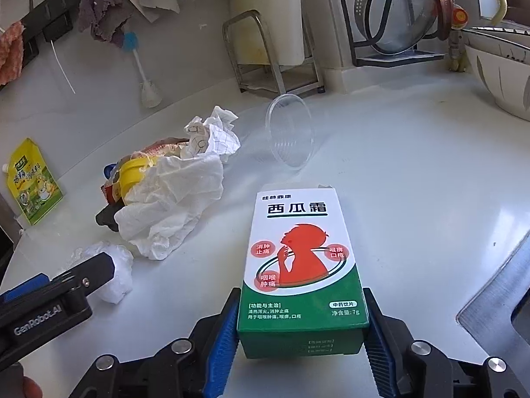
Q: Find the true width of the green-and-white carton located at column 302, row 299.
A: 5 cm
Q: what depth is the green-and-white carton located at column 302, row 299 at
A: 10 cm
